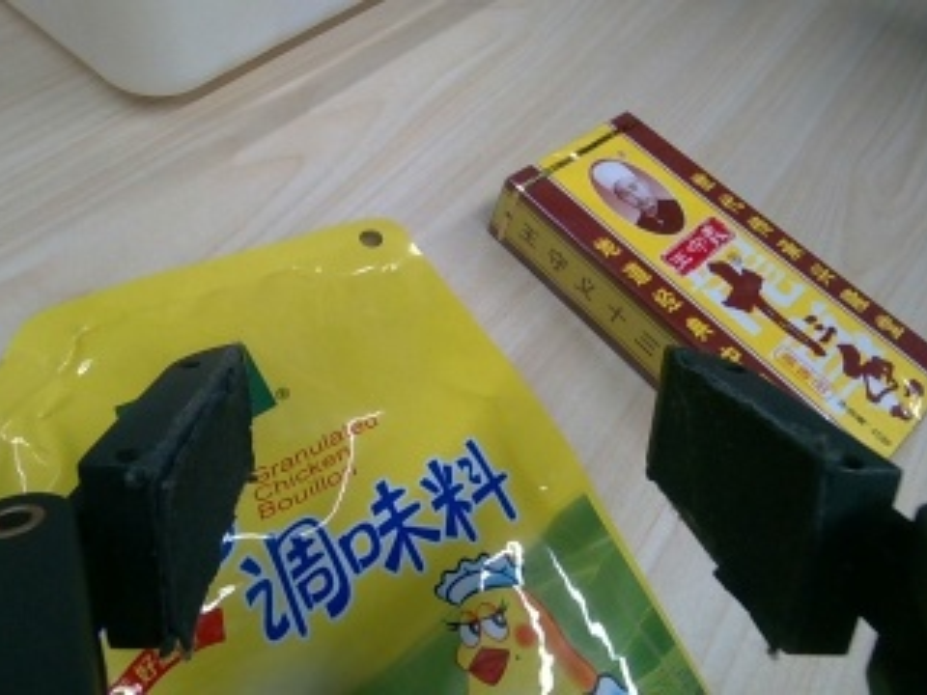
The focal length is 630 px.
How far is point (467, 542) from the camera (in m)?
0.13
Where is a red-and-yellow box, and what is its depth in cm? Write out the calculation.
Location: (722, 285)
Edges: (535, 166), (898, 444)
Size in the image = sqrt((898 - 535)^2 + (444 - 166)^2) = 457 px
Physical size: about 11.8 cm
Depth = focal length * physical size / size in the image = 630 * 11.8 / 457 = 16.3 cm
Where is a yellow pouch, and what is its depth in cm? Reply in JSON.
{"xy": [363, 479], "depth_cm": 13.5}
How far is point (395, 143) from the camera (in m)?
0.22
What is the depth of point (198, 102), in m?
0.22
